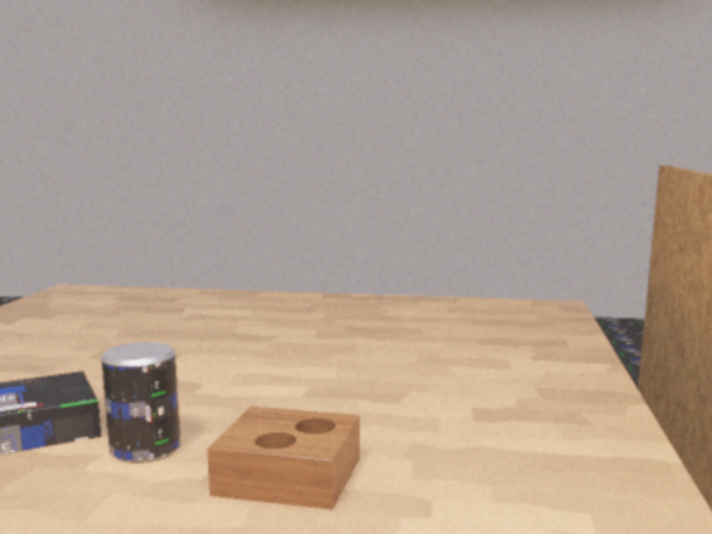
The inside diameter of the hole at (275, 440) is 3.9 cm.
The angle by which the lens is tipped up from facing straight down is 80 deg.
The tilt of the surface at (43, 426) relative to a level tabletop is 90 deg.
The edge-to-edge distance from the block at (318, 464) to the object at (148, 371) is 7.2 cm.
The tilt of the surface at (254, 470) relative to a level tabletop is 90 deg.
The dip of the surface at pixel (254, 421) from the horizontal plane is 0 deg.
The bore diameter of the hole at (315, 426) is 4.0 cm.
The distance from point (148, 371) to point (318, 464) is 20.5 cm.
